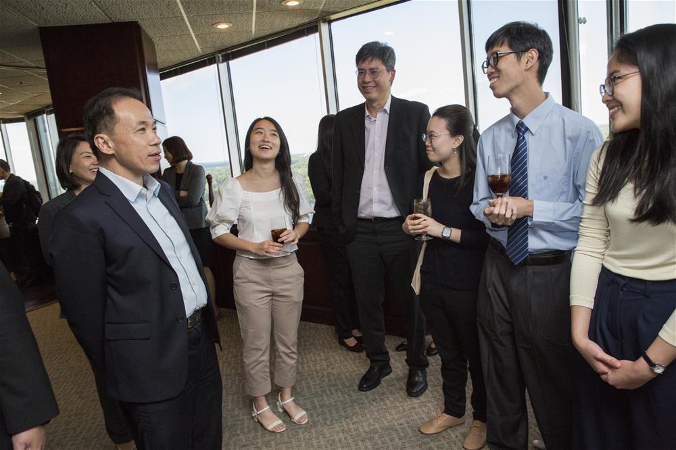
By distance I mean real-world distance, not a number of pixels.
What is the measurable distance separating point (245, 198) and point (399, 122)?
0.99 meters

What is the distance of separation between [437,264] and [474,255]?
178mm

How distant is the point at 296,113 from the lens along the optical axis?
20.0 ft

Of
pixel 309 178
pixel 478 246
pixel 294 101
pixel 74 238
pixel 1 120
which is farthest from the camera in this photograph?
pixel 1 120

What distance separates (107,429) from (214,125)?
5.50 metres

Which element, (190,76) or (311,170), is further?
(190,76)

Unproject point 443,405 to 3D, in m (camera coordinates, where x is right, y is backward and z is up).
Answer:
(0.62, -2.63, -1.06)

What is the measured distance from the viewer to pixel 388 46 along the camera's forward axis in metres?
2.59

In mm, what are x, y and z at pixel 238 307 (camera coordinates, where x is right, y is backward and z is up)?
(-566, -2545, -469)

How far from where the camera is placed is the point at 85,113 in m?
1.53

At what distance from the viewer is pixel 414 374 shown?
2.76 meters

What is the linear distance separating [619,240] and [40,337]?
515 cm

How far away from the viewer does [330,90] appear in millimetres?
5613

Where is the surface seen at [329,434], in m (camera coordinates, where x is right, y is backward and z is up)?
(-0.05, -2.46, -1.16)

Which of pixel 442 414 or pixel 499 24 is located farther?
pixel 499 24

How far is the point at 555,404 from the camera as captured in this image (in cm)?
177

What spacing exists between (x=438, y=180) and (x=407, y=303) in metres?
0.85

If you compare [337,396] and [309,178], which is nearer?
[337,396]

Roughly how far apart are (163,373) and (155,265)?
36cm

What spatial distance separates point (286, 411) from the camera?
2.69m

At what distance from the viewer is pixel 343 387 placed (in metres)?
2.95

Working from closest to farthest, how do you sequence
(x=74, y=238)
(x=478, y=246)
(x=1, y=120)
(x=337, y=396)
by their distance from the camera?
1. (x=74, y=238)
2. (x=478, y=246)
3. (x=337, y=396)
4. (x=1, y=120)

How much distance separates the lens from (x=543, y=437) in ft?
5.91
